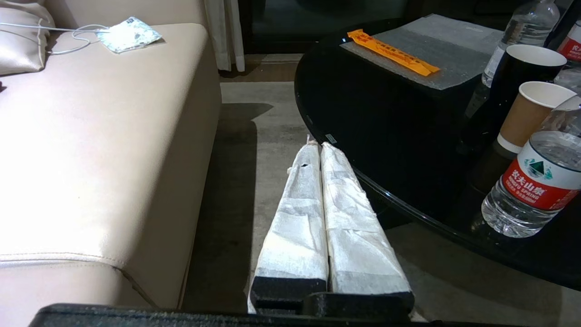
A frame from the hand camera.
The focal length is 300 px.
I'd like to know the distance between the surface at (208,105) and the surface at (169,126).
1. 6.1in
2. 12.0in
-> 2
what's the real distance the surface at (508,71) to the surface at (107,178)
1. 16.5in
2. 46.5in
3. 27.7in
4. 9.8in
-> 3
How far from the surface at (521,116) is the surface at (142,76)?
1. 16.1in
2. 28.1in
-> 2
